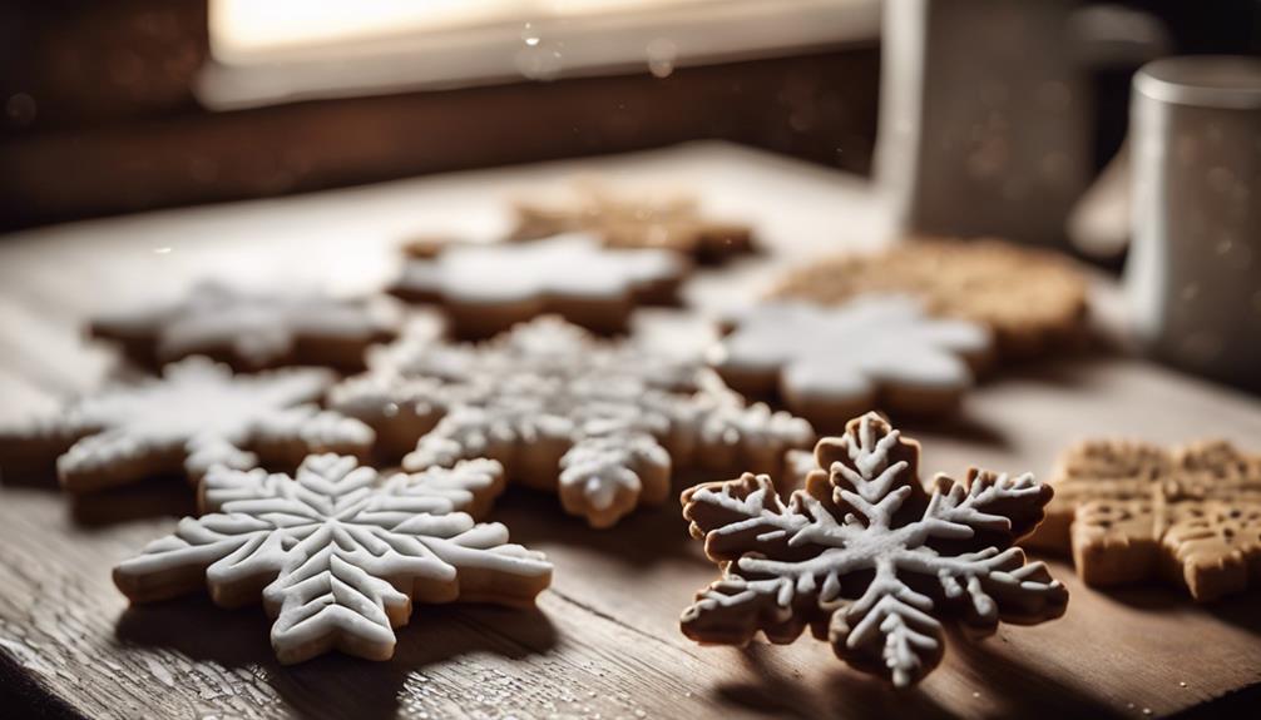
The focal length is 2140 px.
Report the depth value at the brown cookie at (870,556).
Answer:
It's roughly 0.399 m from the lens.
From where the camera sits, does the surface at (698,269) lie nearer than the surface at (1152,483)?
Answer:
nope
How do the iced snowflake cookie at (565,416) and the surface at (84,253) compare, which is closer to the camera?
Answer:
The iced snowflake cookie at (565,416), I think.
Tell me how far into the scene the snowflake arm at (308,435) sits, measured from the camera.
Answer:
0.474 m from the camera.
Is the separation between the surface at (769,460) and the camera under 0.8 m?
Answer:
yep
